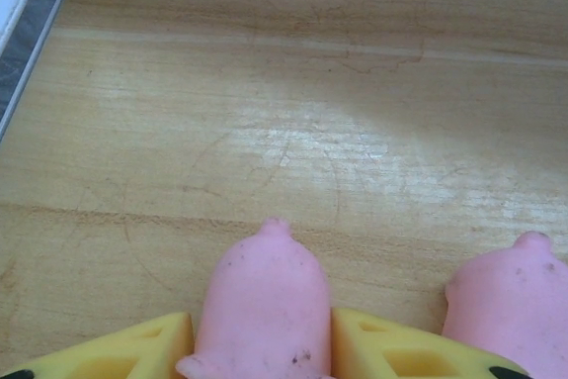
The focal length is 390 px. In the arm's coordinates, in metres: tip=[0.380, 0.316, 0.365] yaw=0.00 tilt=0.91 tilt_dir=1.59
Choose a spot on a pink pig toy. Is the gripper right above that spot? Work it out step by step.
Pink pig toy: at (265, 331)
Where the gripper would land: (260, 327)
Gap right in the image: about 0.001 m
Gap up in the image: about -0.003 m
Image right, in the arm's axes = (cos(yaw), sin(yaw)) = (cos(0.00), sin(0.00)) = (1.000, 0.000)
Image up, in the arm's axes = (-sin(yaw), cos(yaw)) = (0.000, 1.000)
Move = gap right * image right + gap up * image up = 0.001 * (1.000, 0.000) + (-0.003) * (0.000, 1.000) = (0.001, -0.003) m
Target = tip + move = (0.380, 0.316) + (0.001, -0.003) = (0.381, 0.313) m
Distance to move = sqrt(0.001^2 + (-0.003)^2) = 0.003 m
Lined up (within 0.02 m)? 0.003 < 0.02, so yes
